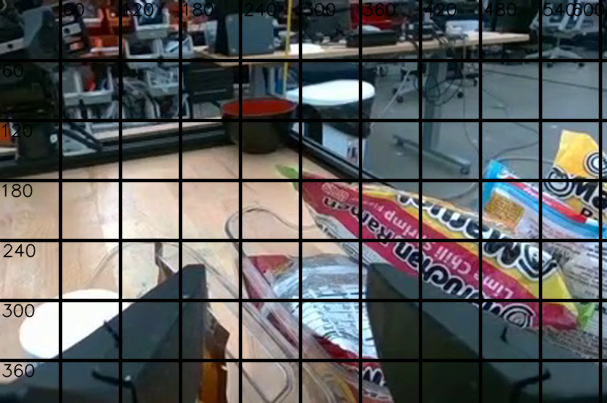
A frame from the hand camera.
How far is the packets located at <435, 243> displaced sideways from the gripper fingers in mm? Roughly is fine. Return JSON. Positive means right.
{"right_mm": 73}
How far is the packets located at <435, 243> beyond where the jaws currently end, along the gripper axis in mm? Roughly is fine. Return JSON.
{"answer_mm": 94}
